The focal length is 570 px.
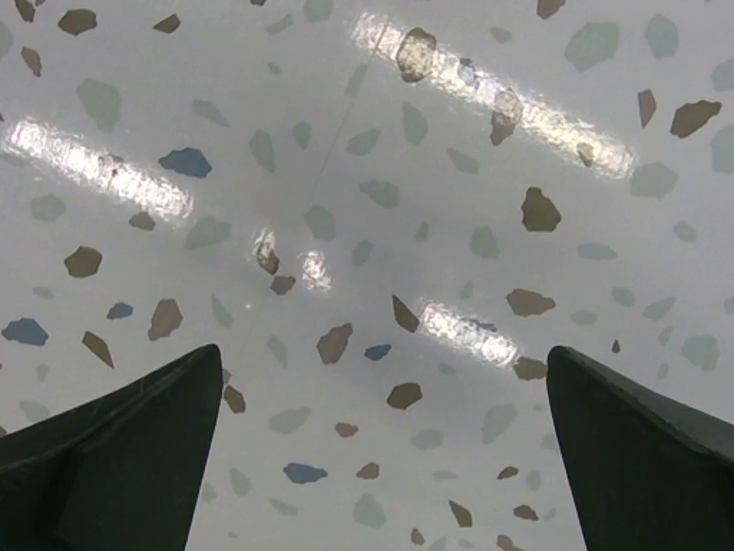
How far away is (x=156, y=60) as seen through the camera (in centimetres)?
21.3

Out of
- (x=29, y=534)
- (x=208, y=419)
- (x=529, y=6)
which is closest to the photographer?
(x=29, y=534)

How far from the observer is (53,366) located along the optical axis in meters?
0.246

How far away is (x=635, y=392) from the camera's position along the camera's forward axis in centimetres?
10.6

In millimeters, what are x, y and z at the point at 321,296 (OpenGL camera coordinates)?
(-19, -9, -237)

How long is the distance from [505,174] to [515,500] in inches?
6.05

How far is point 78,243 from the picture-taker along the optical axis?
9.11 inches

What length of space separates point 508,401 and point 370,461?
69mm

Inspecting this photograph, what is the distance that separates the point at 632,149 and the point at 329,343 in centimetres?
14.6

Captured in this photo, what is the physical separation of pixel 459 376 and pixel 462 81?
122mm

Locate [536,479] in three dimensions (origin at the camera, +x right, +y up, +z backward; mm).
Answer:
(80, -97, -260)

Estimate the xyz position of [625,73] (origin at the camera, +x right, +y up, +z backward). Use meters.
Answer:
(0.098, 0.077, -0.212)

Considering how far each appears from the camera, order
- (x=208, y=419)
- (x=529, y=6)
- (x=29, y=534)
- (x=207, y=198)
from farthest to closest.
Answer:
1. (x=207, y=198)
2. (x=529, y=6)
3. (x=208, y=419)
4. (x=29, y=534)

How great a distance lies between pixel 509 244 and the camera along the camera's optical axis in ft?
0.754

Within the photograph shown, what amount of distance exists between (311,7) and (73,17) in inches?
3.40

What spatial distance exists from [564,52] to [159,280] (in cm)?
18.2

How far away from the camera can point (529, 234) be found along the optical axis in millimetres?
229

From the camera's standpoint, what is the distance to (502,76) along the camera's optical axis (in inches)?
8.37

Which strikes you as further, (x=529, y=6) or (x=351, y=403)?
(x=351, y=403)

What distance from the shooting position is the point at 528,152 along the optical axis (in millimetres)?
220

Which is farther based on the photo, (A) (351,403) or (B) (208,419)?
(A) (351,403)

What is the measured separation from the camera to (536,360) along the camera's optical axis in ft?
0.799

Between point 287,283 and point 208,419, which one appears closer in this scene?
point 208,419
